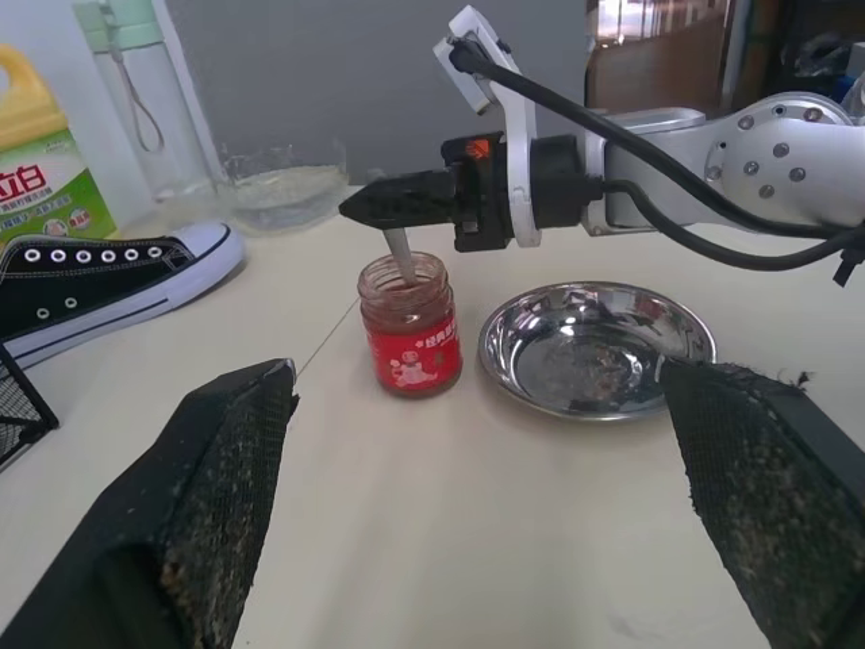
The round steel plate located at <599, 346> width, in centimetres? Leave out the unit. 13.6
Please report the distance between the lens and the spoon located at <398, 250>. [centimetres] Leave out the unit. 30.3
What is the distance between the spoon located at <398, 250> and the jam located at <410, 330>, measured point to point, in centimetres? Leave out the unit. 4.6
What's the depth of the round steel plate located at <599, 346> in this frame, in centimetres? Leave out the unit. 34.4
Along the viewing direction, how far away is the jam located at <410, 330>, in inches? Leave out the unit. 11.8
